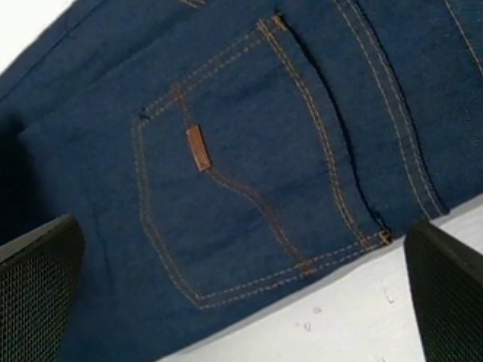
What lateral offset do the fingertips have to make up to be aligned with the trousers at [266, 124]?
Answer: Right 6 millimeters
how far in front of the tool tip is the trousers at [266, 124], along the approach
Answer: 148 millimeters
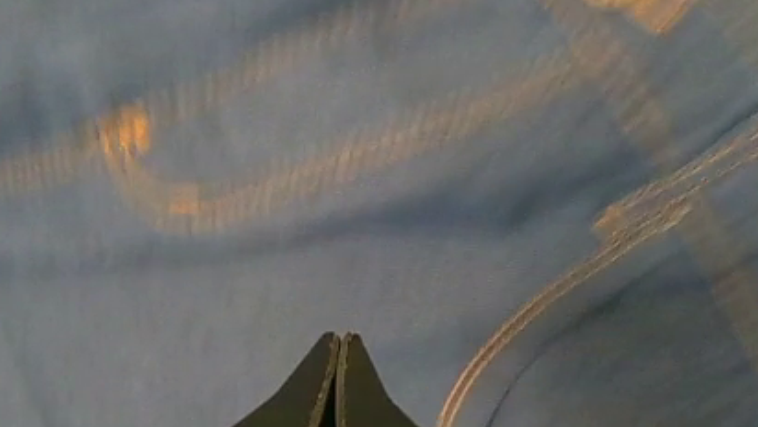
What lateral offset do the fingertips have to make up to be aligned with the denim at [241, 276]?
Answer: Left 43 millimeters
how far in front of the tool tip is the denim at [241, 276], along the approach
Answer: 88 millimeters
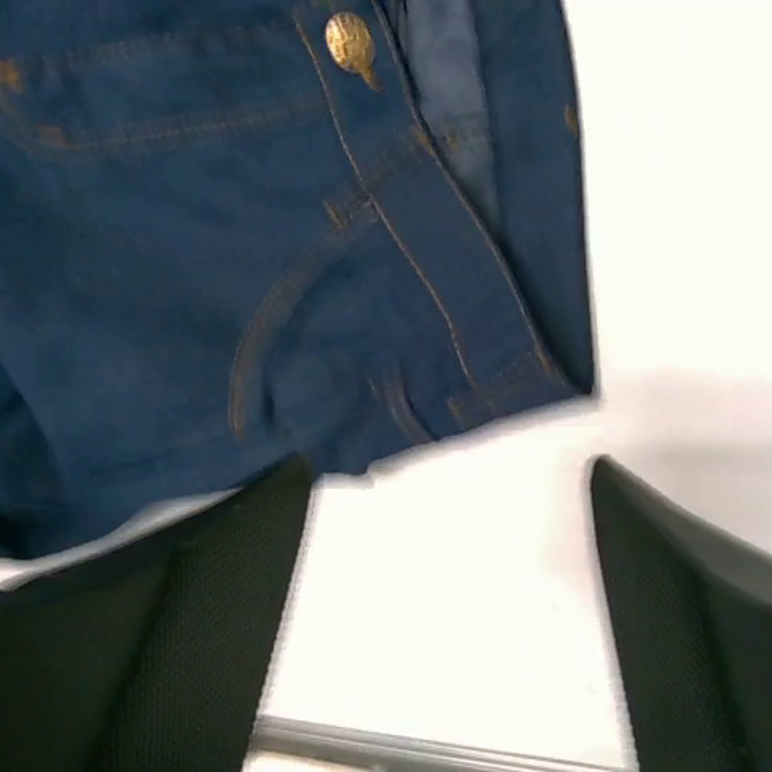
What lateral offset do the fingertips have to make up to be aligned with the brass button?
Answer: Left 55 millimeters
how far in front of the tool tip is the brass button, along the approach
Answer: 231 millimeters
